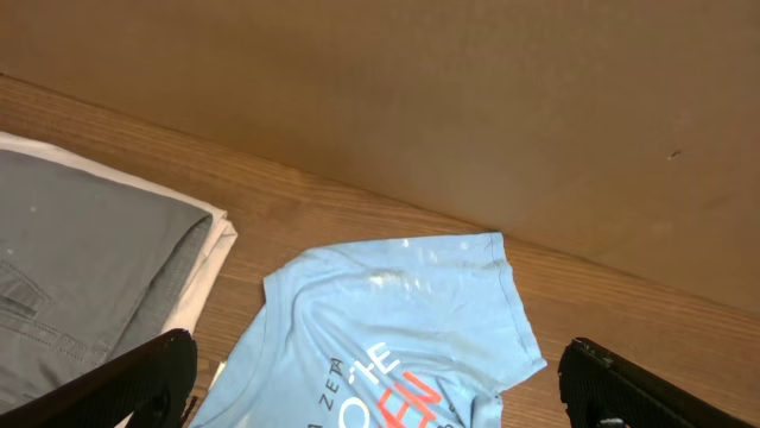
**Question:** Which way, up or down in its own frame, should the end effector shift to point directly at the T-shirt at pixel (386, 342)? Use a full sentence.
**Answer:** To aim directly at the T-shirt at pixel (386, 342), the end effector must shift, in its own frame, down.

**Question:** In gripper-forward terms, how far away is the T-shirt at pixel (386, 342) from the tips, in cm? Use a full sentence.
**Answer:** Only counting the approach direction, the T-shirt at pixel (386, 342) is forward of the fingertip plane by 26.2 cm.

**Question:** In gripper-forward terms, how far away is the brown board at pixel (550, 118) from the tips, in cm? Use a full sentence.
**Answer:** Only counting the approach direction, the brown board at pixel (550, 118) is forward of the fingertip plane by 27.8 cm.

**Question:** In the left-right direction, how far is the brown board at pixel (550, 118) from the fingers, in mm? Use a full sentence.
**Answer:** To be in line with the brown board at pixel (550, 118), the fingertips should slide 151 mm right.

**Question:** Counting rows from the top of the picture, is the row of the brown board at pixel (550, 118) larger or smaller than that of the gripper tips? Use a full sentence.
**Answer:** The row number is smaller for the brown board at pixel (550, 118).

